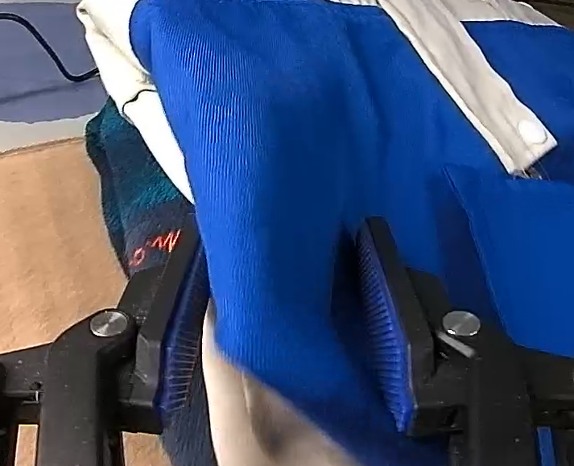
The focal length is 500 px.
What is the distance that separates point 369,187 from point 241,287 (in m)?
0.051

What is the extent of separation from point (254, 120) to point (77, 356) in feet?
0.207

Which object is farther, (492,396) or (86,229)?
(86,229)

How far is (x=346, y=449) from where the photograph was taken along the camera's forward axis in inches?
3.65

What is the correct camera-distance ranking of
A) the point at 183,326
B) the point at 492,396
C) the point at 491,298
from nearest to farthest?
the point at 492,396 < the point at 183,326 < the point at 491,298

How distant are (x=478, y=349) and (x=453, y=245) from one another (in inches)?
2.49

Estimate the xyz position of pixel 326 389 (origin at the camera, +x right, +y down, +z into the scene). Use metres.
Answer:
(0.008, 0.032, 0.095)

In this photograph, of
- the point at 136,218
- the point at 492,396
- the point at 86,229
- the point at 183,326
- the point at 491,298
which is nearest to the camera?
the point at 492,396

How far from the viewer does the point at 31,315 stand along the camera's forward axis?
197mm

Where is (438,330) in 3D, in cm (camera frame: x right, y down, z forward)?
(2.6, 1.8, 8.2)

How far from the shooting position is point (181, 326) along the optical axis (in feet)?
0.286

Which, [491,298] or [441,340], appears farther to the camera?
[491,298]

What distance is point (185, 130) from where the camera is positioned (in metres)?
0.109

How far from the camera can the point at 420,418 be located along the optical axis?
0.072 meters

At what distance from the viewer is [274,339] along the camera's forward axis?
0.095 m

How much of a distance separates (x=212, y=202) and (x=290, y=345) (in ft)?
0.110

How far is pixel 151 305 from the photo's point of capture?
88 millimetres

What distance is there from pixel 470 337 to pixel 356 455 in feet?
0.113

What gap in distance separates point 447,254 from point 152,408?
9.3 cm

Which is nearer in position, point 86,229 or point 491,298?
point 491,298

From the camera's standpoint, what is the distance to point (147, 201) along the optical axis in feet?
0.540

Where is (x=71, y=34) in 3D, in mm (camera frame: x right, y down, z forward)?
(-154, -133, 302)

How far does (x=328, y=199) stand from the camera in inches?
4.52
